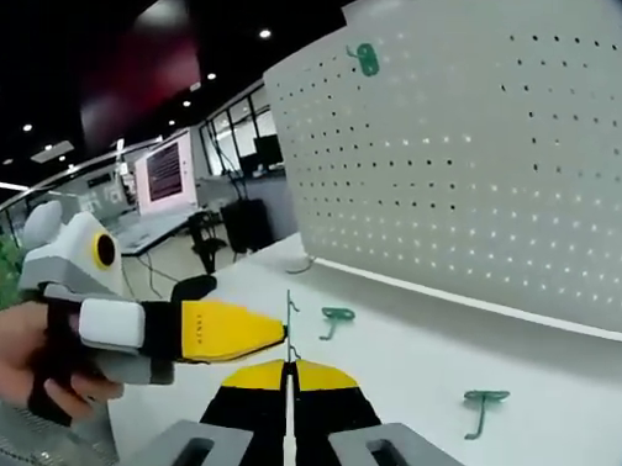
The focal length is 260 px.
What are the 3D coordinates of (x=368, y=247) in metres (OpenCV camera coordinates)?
(0.087, 0.021, 0.389)

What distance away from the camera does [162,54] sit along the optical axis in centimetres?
46.0

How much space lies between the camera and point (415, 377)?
212 mm

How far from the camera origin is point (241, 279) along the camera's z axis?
49.2 centimetres

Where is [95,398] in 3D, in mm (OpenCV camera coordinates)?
(-125, 99, 90)

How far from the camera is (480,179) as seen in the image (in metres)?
0.231

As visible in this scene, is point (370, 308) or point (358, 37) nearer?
point (358, 37)

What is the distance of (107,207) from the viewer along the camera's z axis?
4.534m

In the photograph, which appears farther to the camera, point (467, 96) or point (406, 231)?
point (406, 231)

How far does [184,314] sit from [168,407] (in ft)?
0.714

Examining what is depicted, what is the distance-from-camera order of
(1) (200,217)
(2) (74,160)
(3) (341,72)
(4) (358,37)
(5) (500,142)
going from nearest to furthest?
(5) (500,142)
(4) (358,37)
(3) (341,72)
(1) (200,217)
(2) (74,160)

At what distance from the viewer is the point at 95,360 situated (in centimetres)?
8.4

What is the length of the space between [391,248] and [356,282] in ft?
0.276

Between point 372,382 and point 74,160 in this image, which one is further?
point 74,160

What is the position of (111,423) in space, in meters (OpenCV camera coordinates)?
(-0.227, 0.224, 0.173)

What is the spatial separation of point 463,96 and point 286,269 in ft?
1.353

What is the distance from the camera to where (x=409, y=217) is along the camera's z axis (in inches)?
12.55

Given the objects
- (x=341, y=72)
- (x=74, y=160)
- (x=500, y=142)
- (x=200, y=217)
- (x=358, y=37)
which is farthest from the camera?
(x=74, y=160)

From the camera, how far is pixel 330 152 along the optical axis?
374mm

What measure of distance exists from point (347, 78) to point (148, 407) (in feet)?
1.560

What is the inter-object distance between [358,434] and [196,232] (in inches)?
34.42

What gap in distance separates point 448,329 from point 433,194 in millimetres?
159

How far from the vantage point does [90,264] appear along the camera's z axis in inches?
4.79
